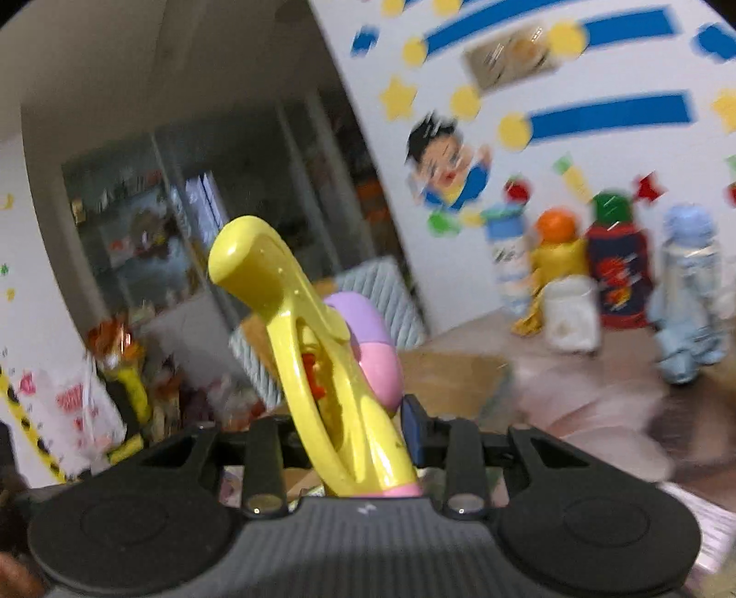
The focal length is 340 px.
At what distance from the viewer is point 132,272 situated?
74.39 inches

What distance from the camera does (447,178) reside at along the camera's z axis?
651 millimetres

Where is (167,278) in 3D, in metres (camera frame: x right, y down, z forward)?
(-1.386, -0.300, 2.063)

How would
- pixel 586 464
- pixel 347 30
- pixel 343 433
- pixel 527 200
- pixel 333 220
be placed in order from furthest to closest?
pixel 333 220 > pixel 347 30 > pixel 527 200 > pixel 343 433 > pixel 586 464

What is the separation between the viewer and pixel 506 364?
0.284 meters

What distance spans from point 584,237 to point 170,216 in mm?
2414

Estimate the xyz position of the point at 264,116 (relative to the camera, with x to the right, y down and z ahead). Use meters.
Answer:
(-0.928, -1.855, 2.582)

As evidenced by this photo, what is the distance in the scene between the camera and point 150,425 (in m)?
1.227

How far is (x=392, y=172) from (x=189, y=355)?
5.837 ft

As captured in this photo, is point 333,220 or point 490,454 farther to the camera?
point 333,220

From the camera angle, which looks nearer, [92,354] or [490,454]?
[490,454]

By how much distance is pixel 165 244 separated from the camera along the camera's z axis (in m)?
2.034

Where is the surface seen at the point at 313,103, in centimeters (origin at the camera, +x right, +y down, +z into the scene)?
(-47.9, -195.0, 257.6)

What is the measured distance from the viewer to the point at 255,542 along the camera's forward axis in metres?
0.045

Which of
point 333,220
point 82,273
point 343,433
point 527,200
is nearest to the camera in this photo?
point 343,433

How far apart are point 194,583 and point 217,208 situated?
428.5 centimetres

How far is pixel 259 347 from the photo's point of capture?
0.638 meters

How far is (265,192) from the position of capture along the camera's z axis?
3.958 m

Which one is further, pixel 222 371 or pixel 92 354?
pixel 222 371

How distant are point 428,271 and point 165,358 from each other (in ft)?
5.771

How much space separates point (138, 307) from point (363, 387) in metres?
2.362

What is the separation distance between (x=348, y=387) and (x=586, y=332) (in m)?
0.403

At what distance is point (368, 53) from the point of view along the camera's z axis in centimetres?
60.1
